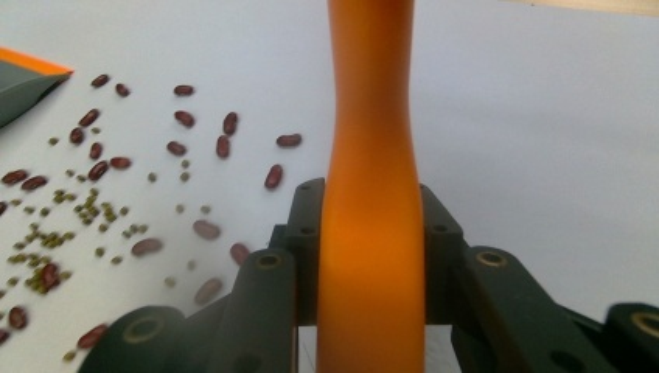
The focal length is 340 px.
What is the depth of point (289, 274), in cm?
6.7
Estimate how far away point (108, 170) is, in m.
0.23
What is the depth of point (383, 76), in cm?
7.9
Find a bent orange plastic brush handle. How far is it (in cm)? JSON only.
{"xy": [372, 317], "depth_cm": 7.0}
